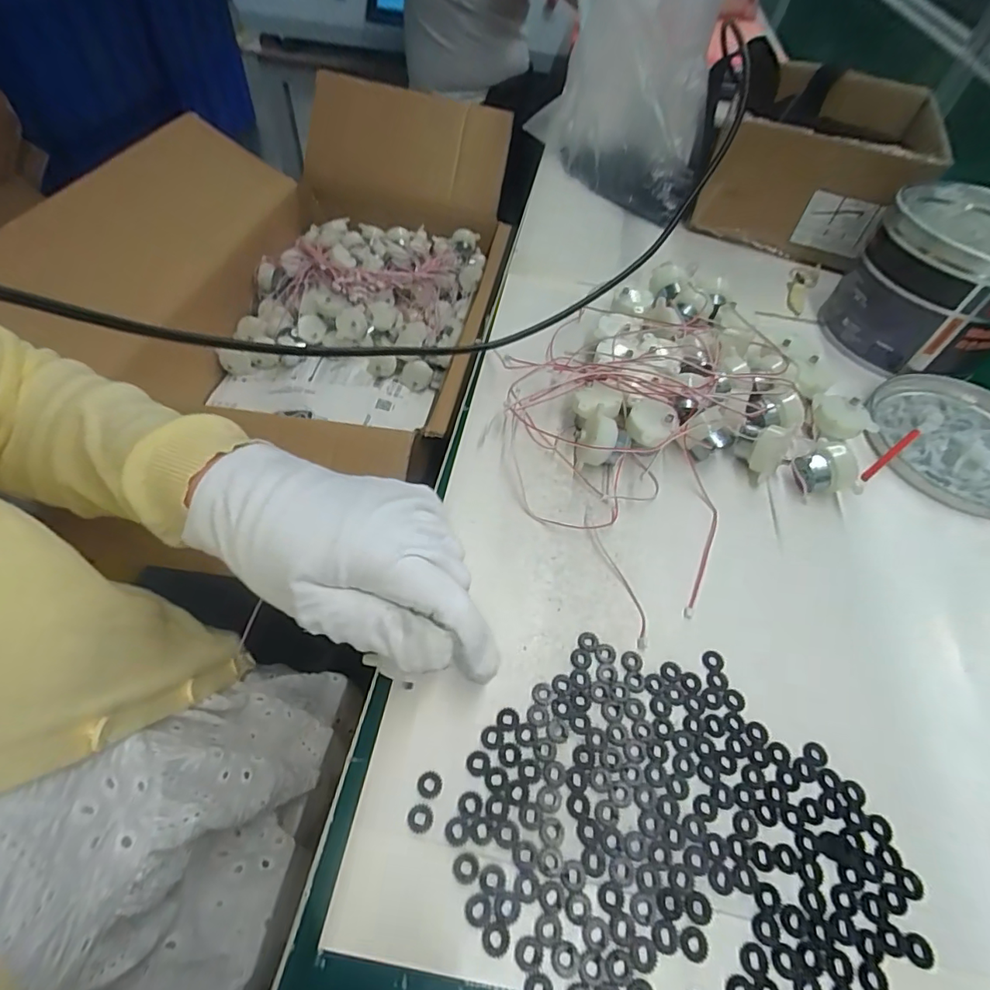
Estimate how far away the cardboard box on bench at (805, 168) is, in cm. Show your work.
Edge pixels: (742, 245), (908, 83)
Physical size ≈ 24.1 cm
Apparent size = √((908 - 742)² + (245 - 83)²) = 232 px
Focal length ≈ 520 px
Depth = focal length · physical size / apparent size = 520 · 24.1 / 232 = 54.0 cm
